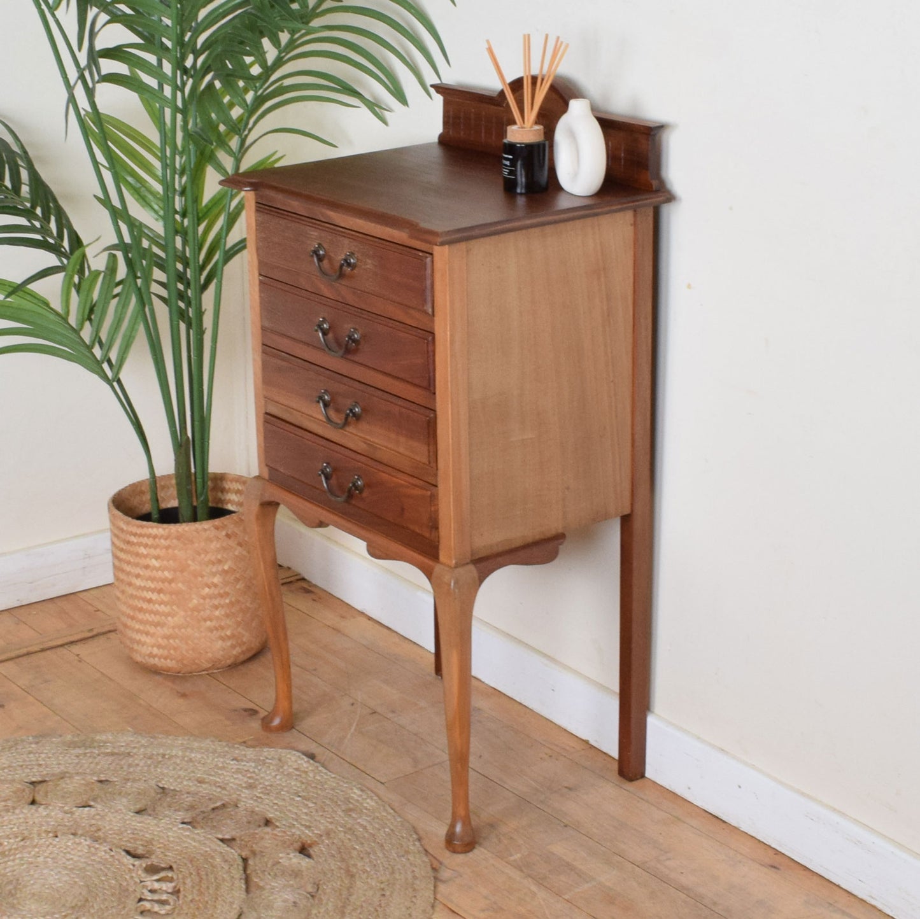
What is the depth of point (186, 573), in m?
3.777
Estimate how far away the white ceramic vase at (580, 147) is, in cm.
317.2
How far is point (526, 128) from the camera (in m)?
3.201
